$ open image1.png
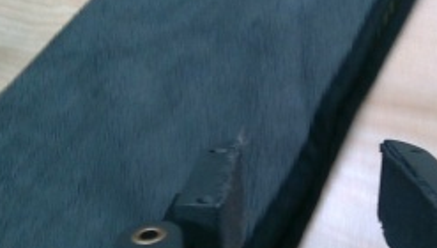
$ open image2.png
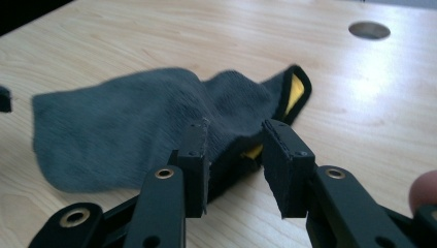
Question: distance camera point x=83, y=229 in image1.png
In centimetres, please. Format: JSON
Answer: {"answer_cm": 18.1}

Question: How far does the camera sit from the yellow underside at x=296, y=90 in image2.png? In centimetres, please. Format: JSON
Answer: {"answer_cm": 23.1}

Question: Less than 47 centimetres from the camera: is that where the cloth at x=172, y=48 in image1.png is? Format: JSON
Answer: {"answer": true}

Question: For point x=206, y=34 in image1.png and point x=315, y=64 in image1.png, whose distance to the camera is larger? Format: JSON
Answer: {"answer": "point x=206, y=34 in image1.png"}

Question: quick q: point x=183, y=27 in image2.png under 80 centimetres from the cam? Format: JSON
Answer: {"answer": true}

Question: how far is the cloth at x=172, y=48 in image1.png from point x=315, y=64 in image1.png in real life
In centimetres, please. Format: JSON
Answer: {"answer_cm": 8.6}

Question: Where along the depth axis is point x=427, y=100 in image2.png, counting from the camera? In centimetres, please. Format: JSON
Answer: {"answer_cm": 21.7}

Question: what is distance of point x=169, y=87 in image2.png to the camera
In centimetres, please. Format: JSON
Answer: {"answer_cm": 19.4}

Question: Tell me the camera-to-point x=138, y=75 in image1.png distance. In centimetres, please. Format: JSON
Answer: {"answer_cm": 22.5}

